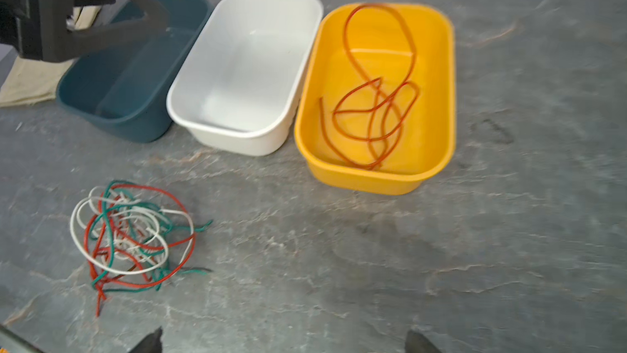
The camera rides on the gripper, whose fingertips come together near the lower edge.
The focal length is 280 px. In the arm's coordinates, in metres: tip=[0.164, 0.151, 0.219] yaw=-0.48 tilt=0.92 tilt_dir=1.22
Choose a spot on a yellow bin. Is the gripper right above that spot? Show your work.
Yellow bin: pixel (419, 159)
Where the gripper would land: (316, 335)
Gap right in the picture ≈ 0.136 m
Gap up in the picture ≈ 0.179 m
Picture right, in the arm's axes = (cos(yaw), sin(yaw)) = (cos(-0.48), sin(-0.48)) = (0.887, -0.462)
Picture up, in the arm's axes = (-sin(yaw), cos(yaw)) = (0.462, 0.887)
Move = gap right * picture right + gap up * picture up = 0.136 * (0.887, -0.462) + 0.179 * (0.462, 0.887) = (0.203, 0.096) m
Goal = tip + move = (0.164, 0.151) + (0.203, 0.096) = (0.367, 0.247) m
Length of the move = sqrt(0.203^2 + 0.096^2) = 0.225 m
Lined up (within 0.02 m)? 0.225 >= 0.02, so no
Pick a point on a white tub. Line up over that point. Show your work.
White tub: pixel (235, 89)
Where the gripper would land: (316, 335)
Gap right in the picture ≈ -0.105 m
Gap up in the picture ≈ 0.320 m
Picture right, in the arm's axes = (cos(yaw), sin(yaw)) = (cos(-0.48), sin(-0.48)) = (0.887, -0.462)
Picture up, in the arm's axes = (-sin(yaw), cos(yaw)) = (0.462, 0.887)
Move = gap right * picture right + gap up * picture up = -0.105 * (0.887, -0.462) + 0.320 * (0.462, 0.887) = (0.055, 0.332) m
Goal = tip + move = (0.164, 0.151) + (0.055, 0.332) = (0.219, 0.483) m
Length of the move = sqrt(0.055^2 + 0.332^2) = 0.337 m
Lined up already (within 0.02 m)? 0.337 >= 0.02, so no
